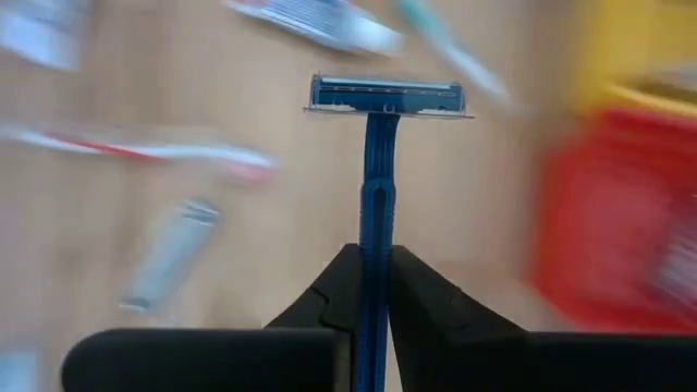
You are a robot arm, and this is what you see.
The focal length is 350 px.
In the actual world, the spot at pixel (650,261) is how far from the spot at pixel (255,158)?
approximately 0.262 metres
Depth of the spot at pixel (538,366) from the viewer?
approximately 0.036 metres
is the spot at pixel (247,308) closer than 0.47 metres to the camera
(yes/no)
yes
Find the depth of the spot at pixel (255,158).
approximately 0.219 metres
0.47 metres — is the spot at pixel (569,85) closer than that to the camera? (yes/no)
yes
